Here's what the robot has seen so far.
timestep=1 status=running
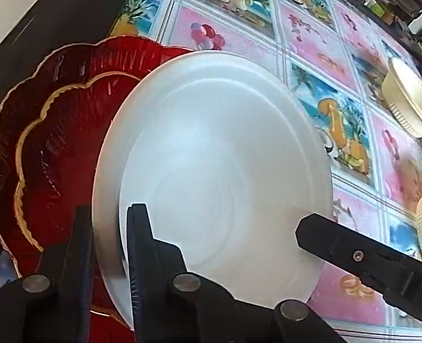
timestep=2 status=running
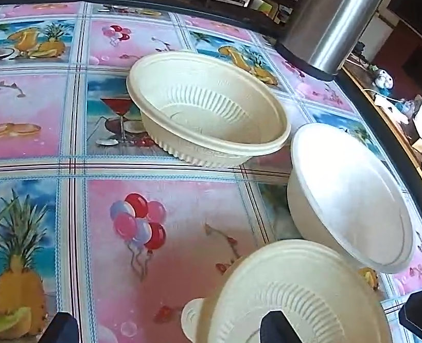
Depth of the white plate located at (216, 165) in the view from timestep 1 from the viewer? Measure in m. 0.179
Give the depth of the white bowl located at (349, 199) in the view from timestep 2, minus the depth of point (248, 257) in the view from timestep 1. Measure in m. 0.129
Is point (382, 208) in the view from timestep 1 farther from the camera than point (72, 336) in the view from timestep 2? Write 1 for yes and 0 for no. 1
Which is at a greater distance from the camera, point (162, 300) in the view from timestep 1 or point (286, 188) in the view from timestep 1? point (286, 188) in the view from timestep 1
